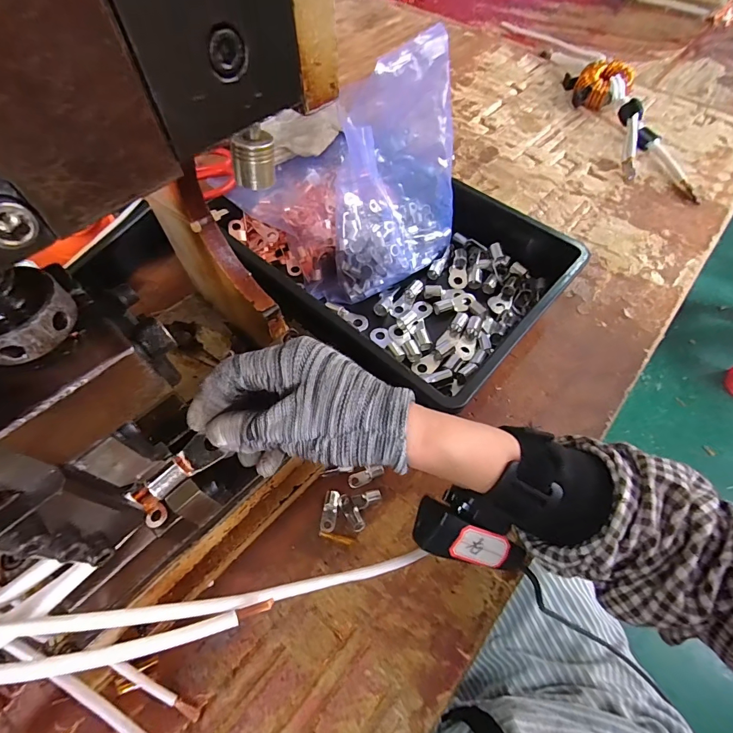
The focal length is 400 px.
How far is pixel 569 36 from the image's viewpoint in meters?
0.784

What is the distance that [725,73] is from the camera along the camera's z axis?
0.711m

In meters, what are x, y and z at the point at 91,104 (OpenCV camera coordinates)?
(-0.061, -0.059, 0.089)

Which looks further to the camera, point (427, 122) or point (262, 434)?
point (427, 122)

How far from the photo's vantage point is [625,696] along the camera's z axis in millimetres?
389

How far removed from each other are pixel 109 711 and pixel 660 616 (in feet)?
1.139

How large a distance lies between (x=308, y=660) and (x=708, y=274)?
1708 millimetres

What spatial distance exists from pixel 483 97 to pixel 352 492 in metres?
0.679

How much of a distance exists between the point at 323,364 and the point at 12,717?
1.081 ft

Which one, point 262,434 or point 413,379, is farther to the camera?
point 413,379

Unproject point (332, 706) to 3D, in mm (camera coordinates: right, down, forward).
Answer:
(-24, 236, 277)

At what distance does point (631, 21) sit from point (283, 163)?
0.880m

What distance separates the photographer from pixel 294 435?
21.1 cm

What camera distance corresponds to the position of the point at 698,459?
1.169 meters

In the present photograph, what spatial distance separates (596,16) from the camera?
0.826m

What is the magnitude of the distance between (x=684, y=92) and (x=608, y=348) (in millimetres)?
593

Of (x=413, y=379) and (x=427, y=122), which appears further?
(x=427, y=122)

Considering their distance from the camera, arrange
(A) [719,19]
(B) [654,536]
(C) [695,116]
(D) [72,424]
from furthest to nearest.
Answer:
(A) [719,19] → (C) [695,116] → (B) [654,536] → (D) [72,424]

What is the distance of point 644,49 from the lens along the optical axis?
2.490 ft

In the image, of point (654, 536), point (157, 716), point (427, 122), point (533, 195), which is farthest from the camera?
point (533, 195)

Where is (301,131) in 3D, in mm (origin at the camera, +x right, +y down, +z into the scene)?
(-73, -264, 448)

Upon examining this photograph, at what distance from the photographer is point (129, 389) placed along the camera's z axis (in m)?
0.137

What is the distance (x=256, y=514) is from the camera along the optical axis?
1.067ft
